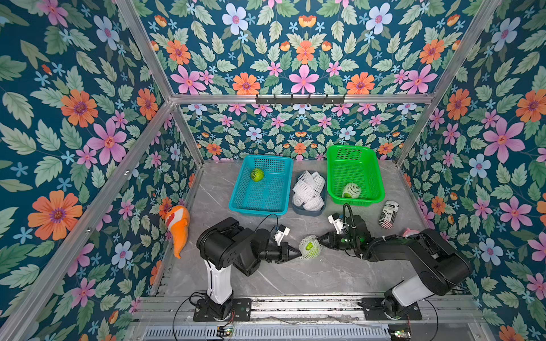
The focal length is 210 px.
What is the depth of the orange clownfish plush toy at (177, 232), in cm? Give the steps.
Real size ≈ 22.3 cm
Edges: (177, 205), (177, 258)
Size in the image = 258 − 205 = 53 px
Depth = focal length × real size / size in the image = 210 × 22.3 / 53 = 88.4 cm
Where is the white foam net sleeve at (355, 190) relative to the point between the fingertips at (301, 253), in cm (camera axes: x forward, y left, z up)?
14.3, -26.5, 25.0
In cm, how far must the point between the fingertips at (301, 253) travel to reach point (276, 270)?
12.0
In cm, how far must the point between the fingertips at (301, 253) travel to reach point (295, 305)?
18.7
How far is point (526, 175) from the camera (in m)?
0.602
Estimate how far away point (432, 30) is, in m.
0.764
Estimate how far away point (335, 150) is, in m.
1.170
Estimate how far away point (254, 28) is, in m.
0.742
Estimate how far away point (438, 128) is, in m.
0.951
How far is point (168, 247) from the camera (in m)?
0.951
